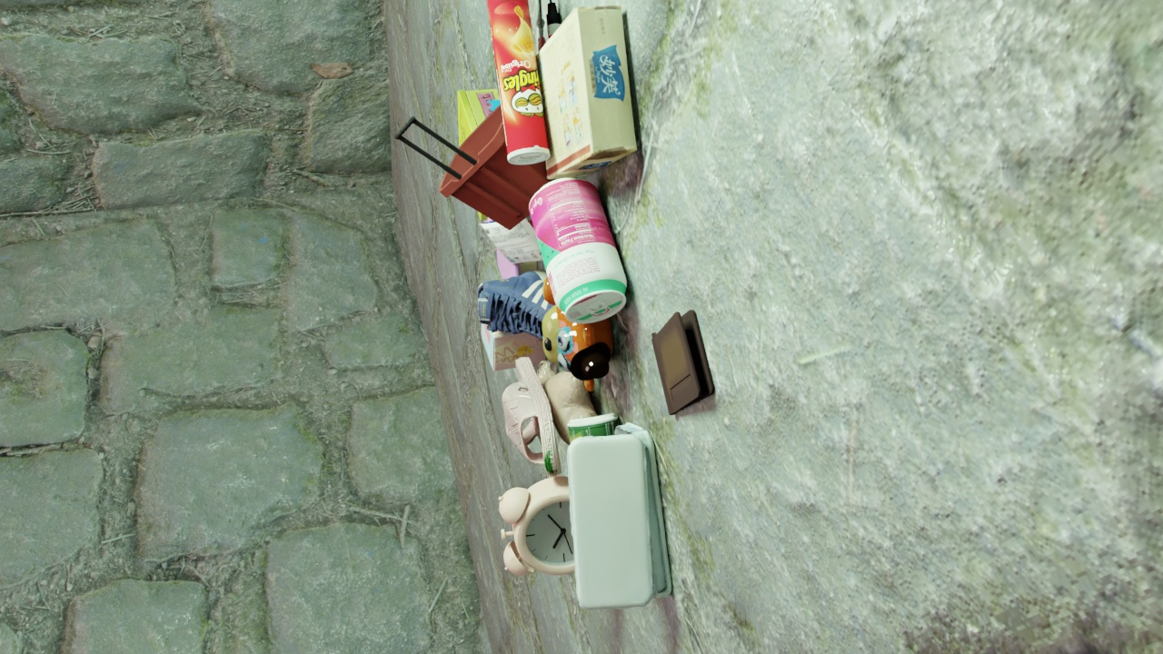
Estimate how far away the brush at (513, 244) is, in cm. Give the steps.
Edges: (486, 218), (510, 276)
True size parallel to the image plane ~ 11.3 cm
Apparent size = sqrt((510 - 486)**2 + (276 - 218)**2) = 63 px
Focal length ~ 830 px
Depth = focal length * true size / apparent size = 830 * 11.3 / 63 = 148.9 cm
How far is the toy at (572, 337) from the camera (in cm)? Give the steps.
Edges: (547, 277), (592, 390)
True size parallel to the image plane ~ 15.7 cm
Apparent size = sqrt((592 - 547)**2 + (390 - 277)**2) = 122 px
Depth = focal length * true size / apparent size = 830 * 15.7 / 122 = 106.8 cm
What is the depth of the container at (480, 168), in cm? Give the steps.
Edges: (414, 117), (501, 224)
True size parallel to the image plane ~ 18.0 cm
Apparent size = sqrt((501 - 414)**2 + (224 - 117)**2) = 138 px
Depth = focal length * true size / apparent size = 830 * 18.0 / 138 = 108.3 cm
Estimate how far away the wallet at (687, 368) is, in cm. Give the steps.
Edges: (674, 312), (697, 402)
True size parallel to the image plane ~ 9.5 cm
Apparent size = sqrt((697 - 674)**2 + (402 - 312)**2) = 93 px
Depth = focal length * true size / apparent size = 830 * 9.5 / 93 = 84.8 cm
